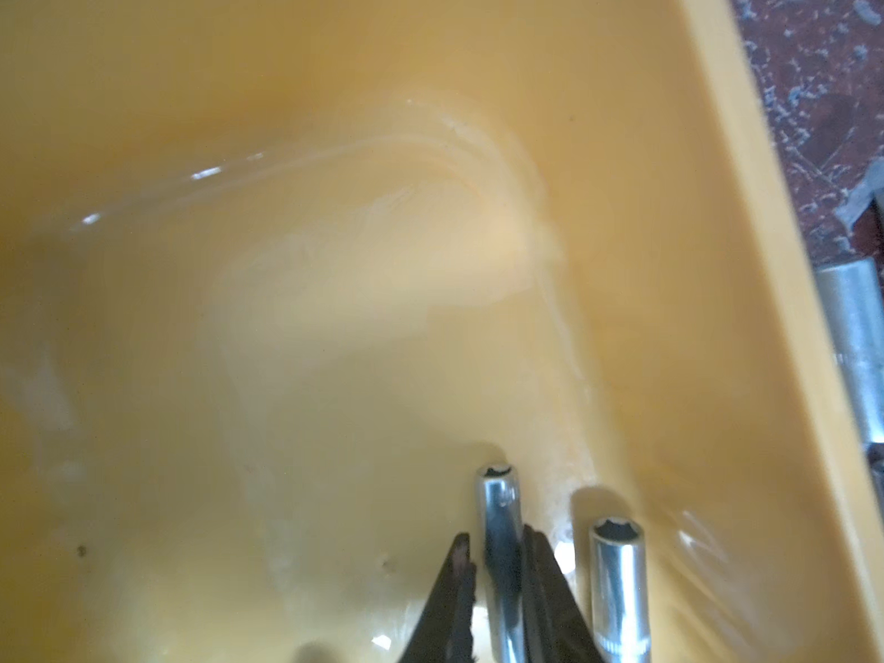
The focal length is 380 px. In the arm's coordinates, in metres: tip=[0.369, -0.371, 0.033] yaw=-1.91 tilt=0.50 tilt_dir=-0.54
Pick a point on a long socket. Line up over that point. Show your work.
Long socket: pixel (497, 477)
Going straight down, the gripper lands at: (498, 545)
Gap right in the image ≈ 0.000 m
Gap up in the image ≈ 0.016 m
Image right, in the arm's axes = (cos(yaw), sin(yaw)) = (cos(-1.91), sin(-1.91)) = (-0.333, -0.943)
Image up, in the arm's axes = (-sin(yaw), cos(yaw)) = (0.943, -0.333)
Move = gap right × image right + gap up × image up = 0.000 × (-0.333, -0.943) + 0.016 × (0.943, -0.333) = (0.015, -0.005) m
Target = tip + move = (0.369, -0.371) + (0.015, -0.005) = (0.384, -0.376) m
Length of the move = √(0.015² + (-0.005)²) = 0.016 m
Lined up to begin with (within 0.02 m)? 0.016 < 0.02, so yes
